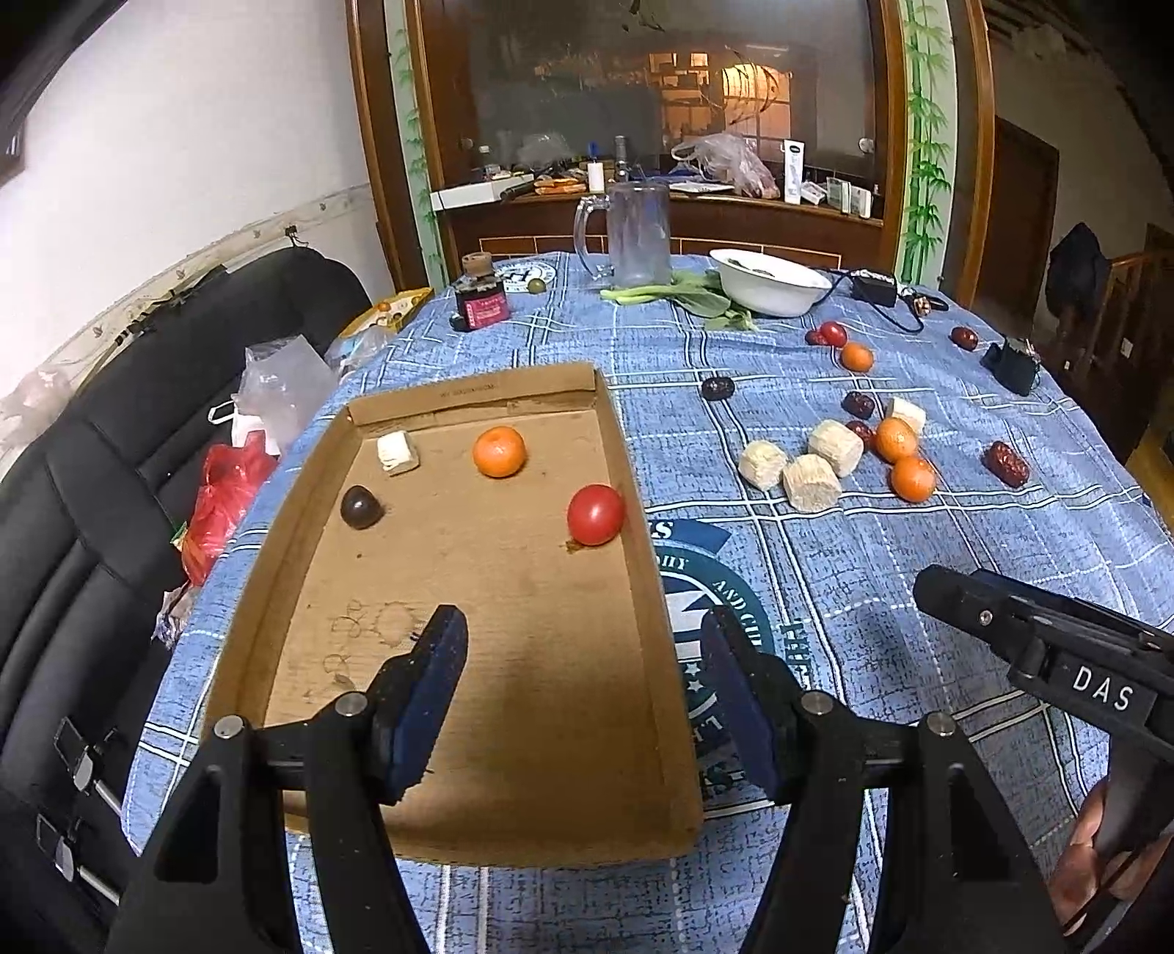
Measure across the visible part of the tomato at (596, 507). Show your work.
Physical size: about 3.3 cm
Endpoints: (596, 483), (596, 547)
Apparent size = 547 - 483 = 64 px
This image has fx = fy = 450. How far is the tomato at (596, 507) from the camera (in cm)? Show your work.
Distance = focal length * physical size / apparent size = 450 * 3.3 / 64 = 23.2 cm
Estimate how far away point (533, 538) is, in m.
0.25
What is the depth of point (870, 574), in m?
0.21
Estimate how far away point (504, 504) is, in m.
0.27
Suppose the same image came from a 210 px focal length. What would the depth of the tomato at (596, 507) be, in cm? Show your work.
Distance = focal length * physical size / apparent size = 210 * 3.3 / 64 = 10.8 cm
